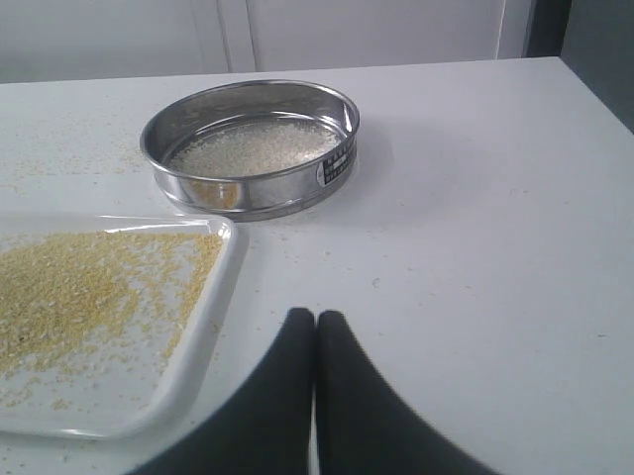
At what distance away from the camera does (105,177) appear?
51.3 centimetres

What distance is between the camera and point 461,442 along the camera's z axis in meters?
0.252

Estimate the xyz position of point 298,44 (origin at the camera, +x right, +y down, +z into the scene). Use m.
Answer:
(-0.033, -0.335, 0.961)

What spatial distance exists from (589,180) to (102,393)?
405 mm

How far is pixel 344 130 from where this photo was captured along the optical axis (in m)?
0.511

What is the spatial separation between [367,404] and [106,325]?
31.0 cm

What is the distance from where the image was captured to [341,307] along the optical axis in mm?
334

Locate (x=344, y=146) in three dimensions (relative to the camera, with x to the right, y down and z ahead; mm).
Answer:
(26, -61, 434)

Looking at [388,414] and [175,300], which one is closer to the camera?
[388,414]

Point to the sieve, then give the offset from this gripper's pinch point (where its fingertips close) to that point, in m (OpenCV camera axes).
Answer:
(253, 145), offset (-0.069, -0.108, 0.407)

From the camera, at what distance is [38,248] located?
1.377 ft

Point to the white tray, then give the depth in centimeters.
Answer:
[188, 371], 30.2 centimeters

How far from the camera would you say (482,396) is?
10.66 inches

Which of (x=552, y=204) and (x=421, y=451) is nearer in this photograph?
(x=421, y=451)

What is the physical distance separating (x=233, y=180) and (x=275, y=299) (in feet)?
0.358

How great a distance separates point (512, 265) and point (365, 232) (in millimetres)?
112

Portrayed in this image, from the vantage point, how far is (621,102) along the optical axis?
525 mm

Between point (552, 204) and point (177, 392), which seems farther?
point (552, 204)

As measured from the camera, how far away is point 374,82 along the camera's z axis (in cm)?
64.2
